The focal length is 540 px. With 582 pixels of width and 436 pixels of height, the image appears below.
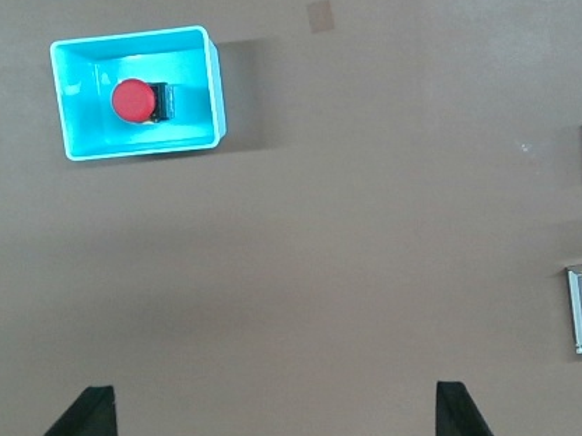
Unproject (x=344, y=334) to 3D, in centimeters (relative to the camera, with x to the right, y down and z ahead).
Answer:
(5.8, 12.5, 58.9)

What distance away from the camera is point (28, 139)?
57.8cm

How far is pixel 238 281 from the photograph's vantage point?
1.928ft

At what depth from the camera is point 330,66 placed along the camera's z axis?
53.9 cm

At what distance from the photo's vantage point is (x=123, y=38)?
1.586 feet

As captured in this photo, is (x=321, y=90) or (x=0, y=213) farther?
(x=0, y=213)

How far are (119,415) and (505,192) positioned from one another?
19.27 inches

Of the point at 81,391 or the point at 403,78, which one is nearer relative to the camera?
the point at 403,78

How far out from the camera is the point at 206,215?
577mm

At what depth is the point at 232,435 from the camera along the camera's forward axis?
0.621 metres

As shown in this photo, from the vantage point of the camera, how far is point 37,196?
589mm

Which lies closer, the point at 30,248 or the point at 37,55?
the point at 37,55

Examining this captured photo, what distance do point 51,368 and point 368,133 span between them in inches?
17.22

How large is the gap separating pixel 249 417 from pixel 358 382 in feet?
0.421

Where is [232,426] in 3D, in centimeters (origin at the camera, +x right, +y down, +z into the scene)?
(-6.4, 23.3, 61.9)

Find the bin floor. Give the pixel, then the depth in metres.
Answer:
(87, 137), 0.539 metres

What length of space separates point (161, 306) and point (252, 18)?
1.048ft

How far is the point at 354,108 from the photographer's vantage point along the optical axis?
54.5 centimetres
